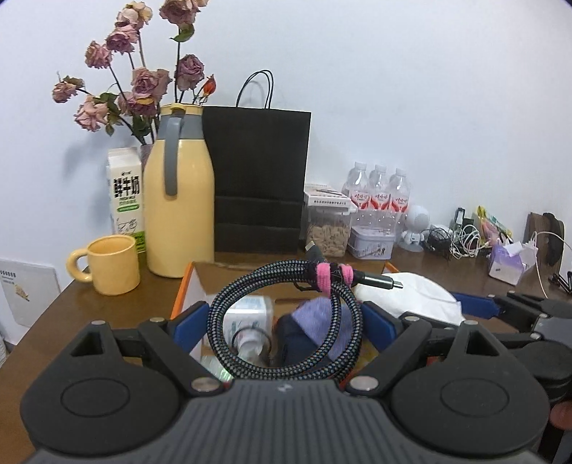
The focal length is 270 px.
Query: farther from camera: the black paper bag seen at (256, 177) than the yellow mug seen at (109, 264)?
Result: Yep
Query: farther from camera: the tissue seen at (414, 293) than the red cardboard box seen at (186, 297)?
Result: Nope
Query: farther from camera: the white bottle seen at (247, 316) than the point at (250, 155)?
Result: Nope
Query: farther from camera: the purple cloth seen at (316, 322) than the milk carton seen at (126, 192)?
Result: Nope
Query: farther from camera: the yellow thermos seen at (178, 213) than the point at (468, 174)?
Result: Nope
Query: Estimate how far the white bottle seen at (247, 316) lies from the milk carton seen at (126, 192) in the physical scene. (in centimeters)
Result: 39.2 cm
